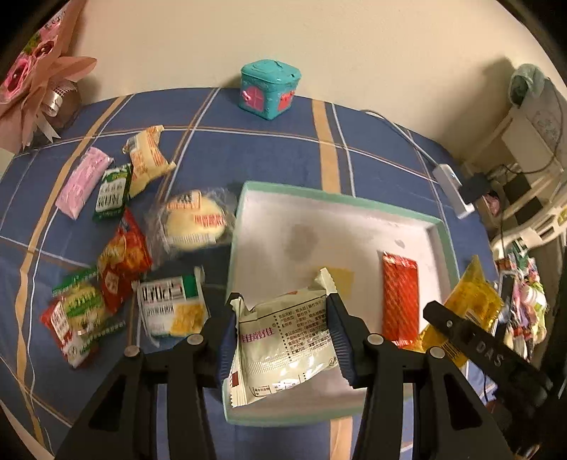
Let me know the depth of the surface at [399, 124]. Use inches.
16 in
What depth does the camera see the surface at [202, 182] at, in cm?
24 cm
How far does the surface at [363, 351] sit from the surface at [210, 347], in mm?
58 mm
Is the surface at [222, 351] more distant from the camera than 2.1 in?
yes
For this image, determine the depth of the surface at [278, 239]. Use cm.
23 cm
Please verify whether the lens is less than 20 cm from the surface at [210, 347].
yes
